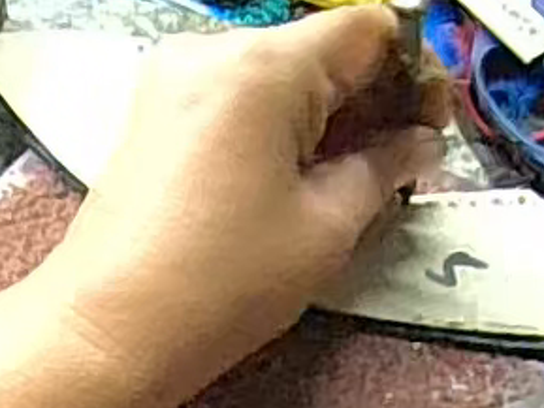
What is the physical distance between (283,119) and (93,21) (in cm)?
19.9

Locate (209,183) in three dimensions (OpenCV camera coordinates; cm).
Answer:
(-1.4, -0.5, 24.3)

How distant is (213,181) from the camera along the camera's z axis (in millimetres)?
244

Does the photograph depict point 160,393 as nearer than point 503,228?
Yes

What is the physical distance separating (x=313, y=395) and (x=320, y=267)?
5.0cm

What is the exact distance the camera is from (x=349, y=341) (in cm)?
30.3

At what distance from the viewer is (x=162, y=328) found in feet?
0.780

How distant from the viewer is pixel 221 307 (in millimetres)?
245

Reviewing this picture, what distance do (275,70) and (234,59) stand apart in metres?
0.011

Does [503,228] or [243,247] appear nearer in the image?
[243,247]

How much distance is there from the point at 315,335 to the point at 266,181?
0.231ft

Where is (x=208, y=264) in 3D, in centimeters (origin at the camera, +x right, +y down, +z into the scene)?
(-1.4, 1.4, 24.2)

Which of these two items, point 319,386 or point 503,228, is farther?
point 503,228

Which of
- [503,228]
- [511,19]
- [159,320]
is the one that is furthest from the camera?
[511,19]

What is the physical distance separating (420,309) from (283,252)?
6.9 centimetres

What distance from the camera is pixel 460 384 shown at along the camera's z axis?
29.6 cm

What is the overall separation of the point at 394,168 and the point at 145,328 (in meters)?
0.091

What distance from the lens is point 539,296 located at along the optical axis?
1.011ft

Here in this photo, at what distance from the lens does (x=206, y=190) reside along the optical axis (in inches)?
9.56

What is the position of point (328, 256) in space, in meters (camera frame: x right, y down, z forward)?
(0.014, 0.013, 0.261)

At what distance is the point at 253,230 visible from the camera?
0.247m

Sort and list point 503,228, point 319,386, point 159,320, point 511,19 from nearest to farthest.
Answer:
point 159,320, point 319,386, point 503,228, point 511,19

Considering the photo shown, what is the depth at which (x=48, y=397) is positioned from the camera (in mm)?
225
